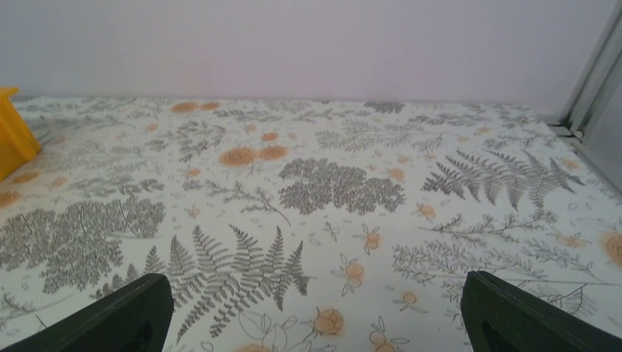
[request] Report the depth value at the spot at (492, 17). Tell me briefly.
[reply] Its depth is about 0.385 m.
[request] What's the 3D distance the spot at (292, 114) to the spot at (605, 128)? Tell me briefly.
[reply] Straight line: 0.398 m.
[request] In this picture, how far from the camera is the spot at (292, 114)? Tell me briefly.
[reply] Around 0.446 m.
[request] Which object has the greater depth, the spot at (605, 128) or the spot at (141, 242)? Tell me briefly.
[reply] the spot at (605, 128)
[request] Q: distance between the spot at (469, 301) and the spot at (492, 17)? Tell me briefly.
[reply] Around 0.414 m.
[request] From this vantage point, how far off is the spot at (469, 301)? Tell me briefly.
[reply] Approximately 0.094 m.
